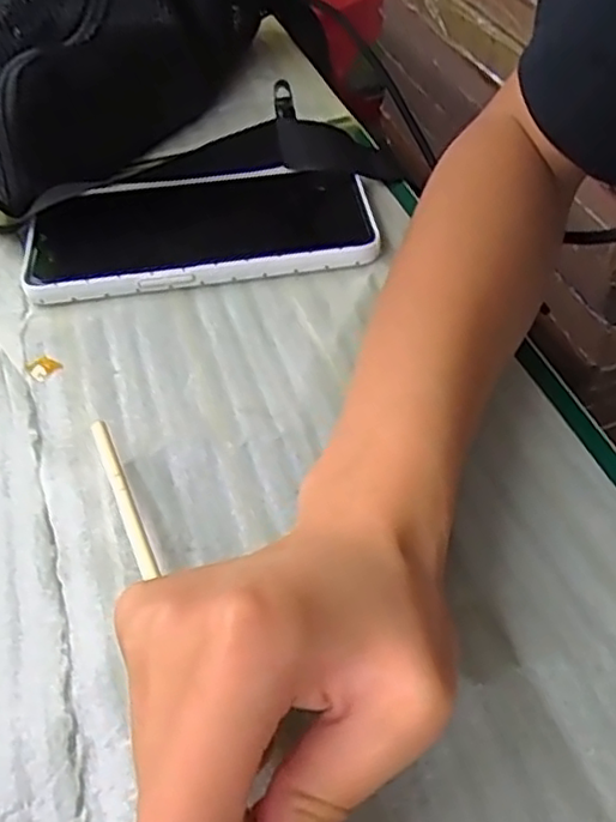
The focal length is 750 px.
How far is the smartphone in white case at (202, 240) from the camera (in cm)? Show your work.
Opposite edges: (25, 256), (374, 212)
Physical size ≈ 17.1 cm
Size in the image = √((374 − 25)² + (256 − 212)²) = 352 px
Distance from the camera = focal length × physical size / size in the image = 750 × 17.1 / 352 = 36.4 cm
